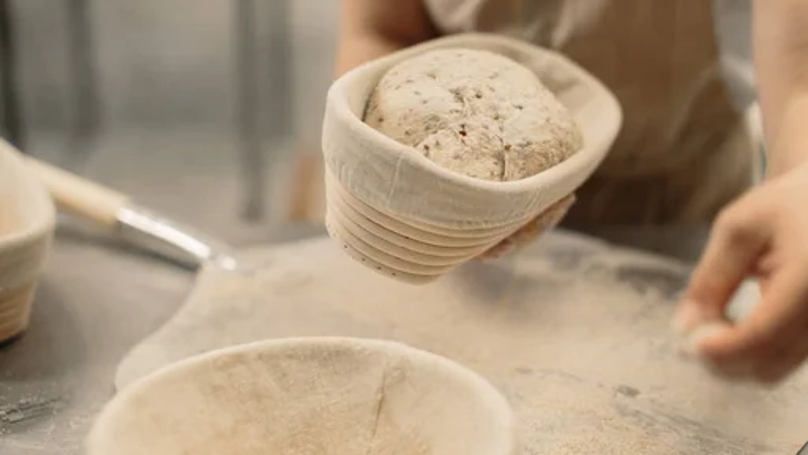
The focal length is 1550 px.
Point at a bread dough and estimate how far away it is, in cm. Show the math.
Location: (474, 114)
Edges: (374, 90), (581, 141)
Span in the image = √((581 - 374)² + (141 - 90)²) = 213 px
True span ≈ 15.0 cm
Distance from the camera = focal length · true span / span in the image = 1550 · 15.0 / 213 = 109.2 cm
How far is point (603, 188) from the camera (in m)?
1.539
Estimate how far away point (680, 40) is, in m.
1.367
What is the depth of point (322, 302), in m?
1.289
